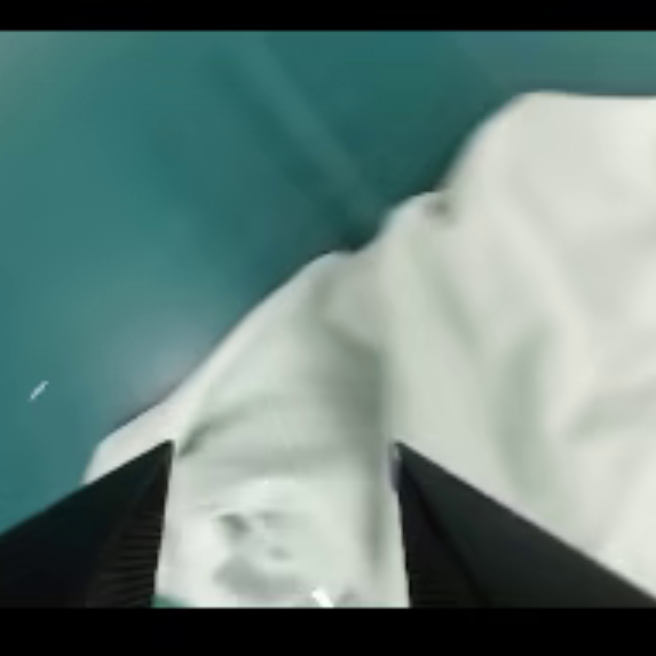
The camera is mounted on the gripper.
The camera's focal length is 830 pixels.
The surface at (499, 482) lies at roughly 35 cm from the camera.
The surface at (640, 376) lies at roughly 35 cm from the camera.
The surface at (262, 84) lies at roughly 37 cm from the camera.
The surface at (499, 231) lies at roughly 35 cm from the camera.
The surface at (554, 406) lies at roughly 35 cm from the camera.
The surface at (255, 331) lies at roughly 37 cm from the camera.
